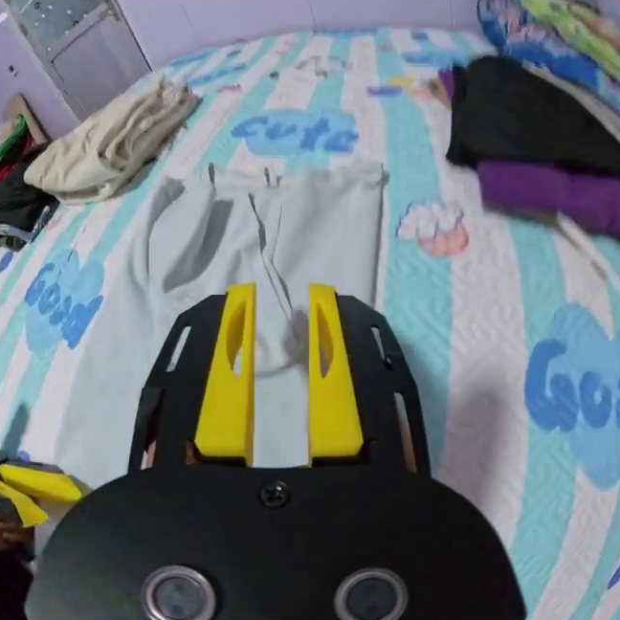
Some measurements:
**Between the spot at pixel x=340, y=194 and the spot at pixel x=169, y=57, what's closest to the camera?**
The spot at pixel x=340, y=194

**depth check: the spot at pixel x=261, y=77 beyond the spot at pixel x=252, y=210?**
Yes

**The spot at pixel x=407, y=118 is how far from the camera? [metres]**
Roughly 0.354 metres

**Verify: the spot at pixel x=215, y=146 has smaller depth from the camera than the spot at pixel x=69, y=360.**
No

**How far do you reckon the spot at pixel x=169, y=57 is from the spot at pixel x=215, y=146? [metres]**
Roughly 1.231 metres

